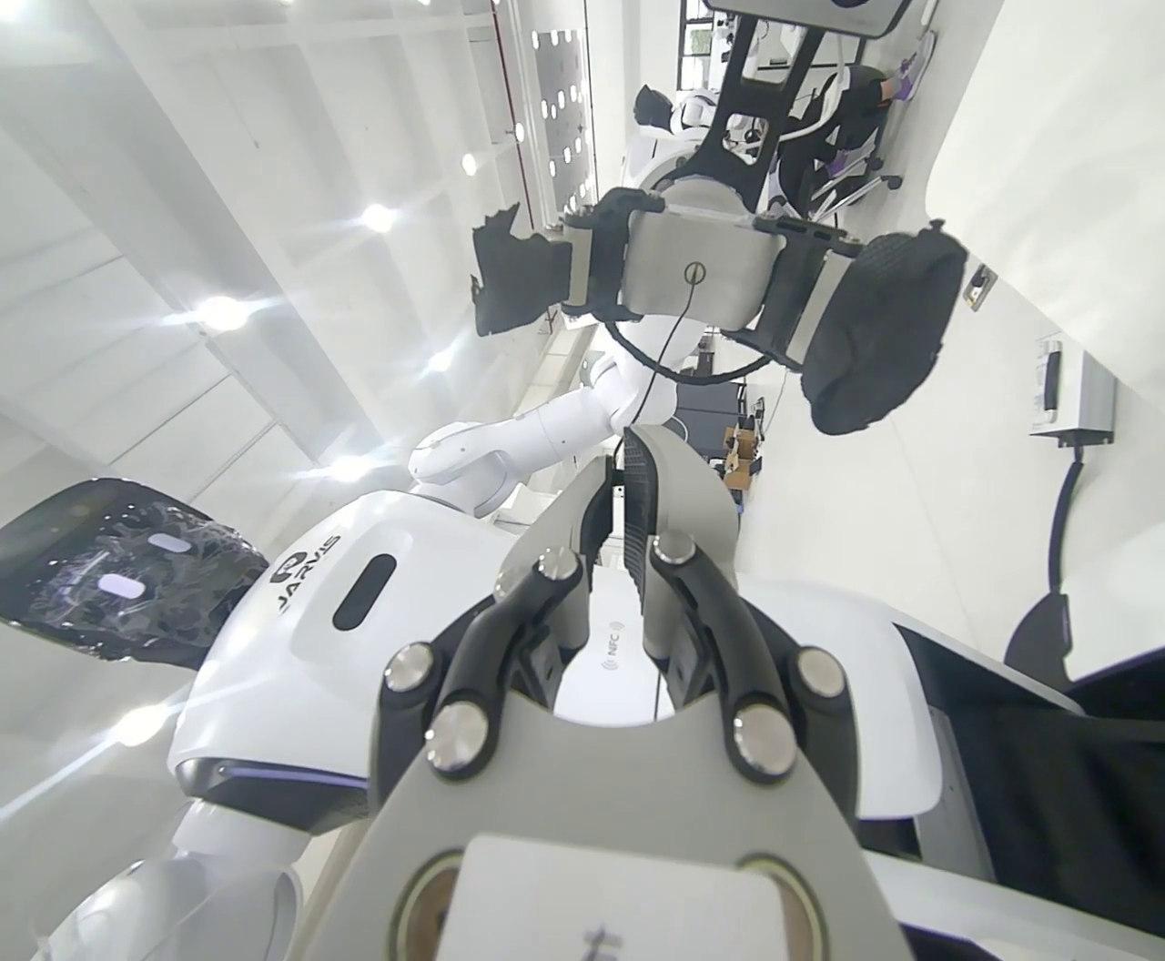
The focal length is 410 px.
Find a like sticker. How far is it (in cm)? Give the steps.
Position in the image: (592, 911)
Opposite edges: (452, 898), (783, 898)
Size in the image = 783 - 452 = 331 px
Physical size: about 3.8 cm
Depth = focal length * physical size / size in the image = 410 * 3.8 / 331 = 4.7 cm
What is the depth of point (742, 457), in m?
4.53
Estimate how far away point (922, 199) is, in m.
1.79
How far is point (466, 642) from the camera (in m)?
0.07
